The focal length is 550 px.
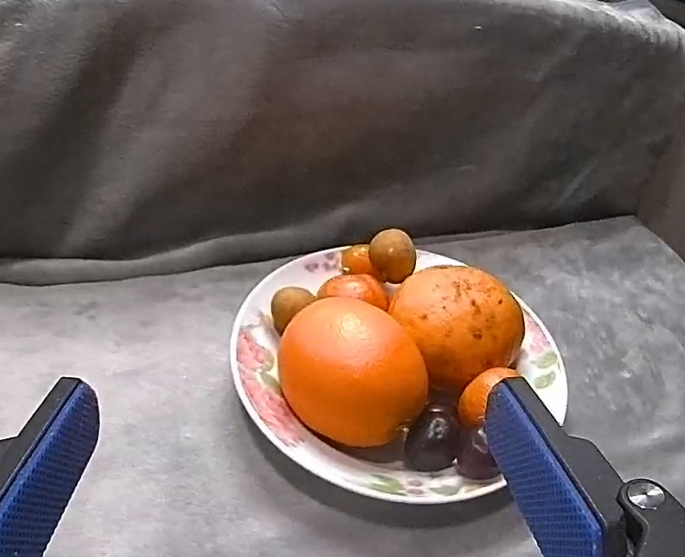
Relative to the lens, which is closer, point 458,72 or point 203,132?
point 203,132

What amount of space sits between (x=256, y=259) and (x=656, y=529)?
33.1 centimetres

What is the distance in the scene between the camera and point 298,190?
14.26 inches

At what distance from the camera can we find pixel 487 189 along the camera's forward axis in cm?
41.8

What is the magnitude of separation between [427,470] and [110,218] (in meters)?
0.24

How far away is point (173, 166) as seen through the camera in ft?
1.02

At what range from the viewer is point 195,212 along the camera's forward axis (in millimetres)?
343

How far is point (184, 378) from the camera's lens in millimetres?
279

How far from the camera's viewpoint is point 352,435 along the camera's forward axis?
0.23 m

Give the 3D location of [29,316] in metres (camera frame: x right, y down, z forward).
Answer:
(-0.189, 0.026, 0.292)

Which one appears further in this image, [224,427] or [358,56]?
[358,56]

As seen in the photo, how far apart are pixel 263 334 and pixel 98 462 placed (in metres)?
0.11

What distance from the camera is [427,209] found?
1.352 feet

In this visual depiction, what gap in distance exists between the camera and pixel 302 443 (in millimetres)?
234

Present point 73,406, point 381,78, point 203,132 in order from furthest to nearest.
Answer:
point 381,78
point 203,132
point 73,406

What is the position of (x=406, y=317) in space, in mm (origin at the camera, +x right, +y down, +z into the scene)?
(33, 20, 275)

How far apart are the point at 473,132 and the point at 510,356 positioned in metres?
0.18

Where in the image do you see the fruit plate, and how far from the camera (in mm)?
[255,382], 255 mm
